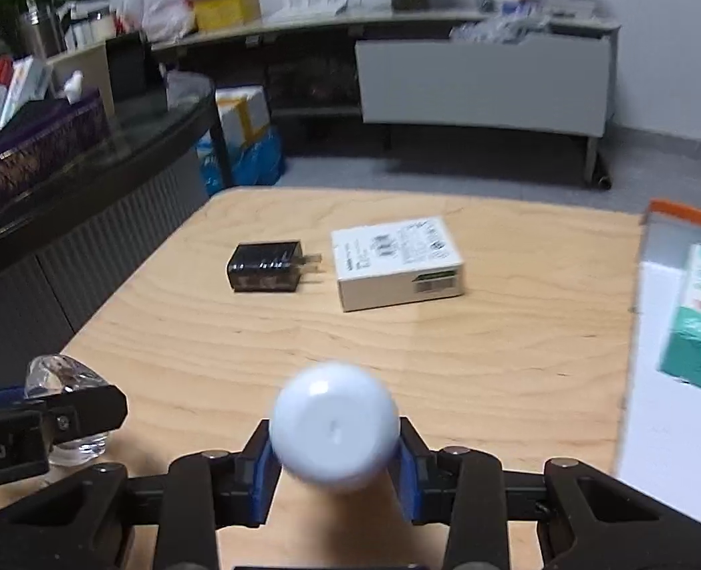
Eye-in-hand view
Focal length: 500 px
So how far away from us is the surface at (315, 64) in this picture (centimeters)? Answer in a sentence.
The surface at (315, 64) has a depth from the camera of 131.9 centimeters.
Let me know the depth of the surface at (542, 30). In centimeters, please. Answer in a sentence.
The surface at (542, 30) has a depth from the camera of 101.5 centimeters.
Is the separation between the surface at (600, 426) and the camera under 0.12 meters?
Nope
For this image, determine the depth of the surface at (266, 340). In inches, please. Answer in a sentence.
The camera sees the surface at (266, 340) at a depth of 11.6 inches.
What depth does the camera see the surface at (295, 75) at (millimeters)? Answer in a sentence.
The camera is separated from the surface at (295, 75) by 1354 millimeters.
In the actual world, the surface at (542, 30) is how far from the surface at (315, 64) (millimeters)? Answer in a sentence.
A string stretched from the surface at (542, 30) to the surface at (315, 64) would measure 632 millimeters.
